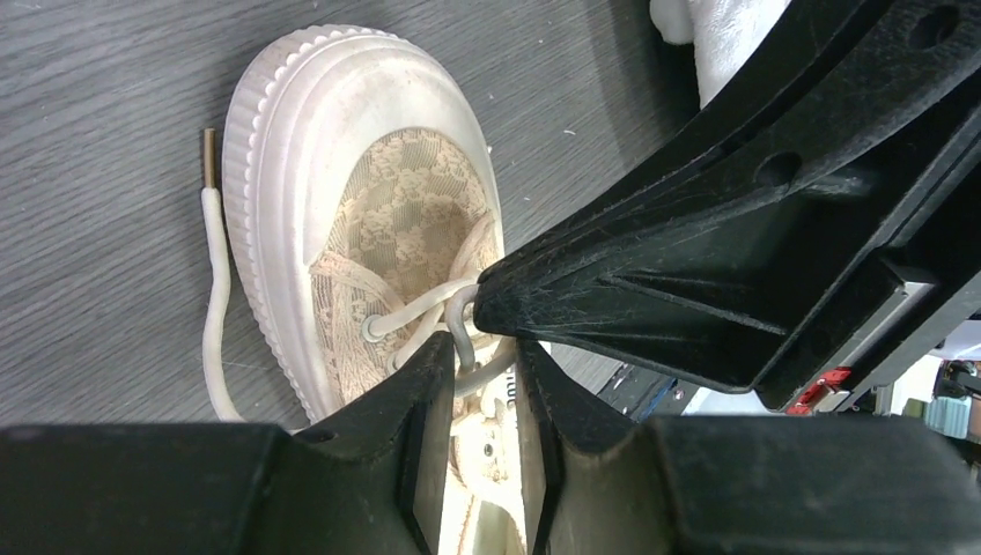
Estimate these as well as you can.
### How far away from the fingertips is the shoe at (359, 187)? Answer in a sentence.
I'd put it at 2.3 in.

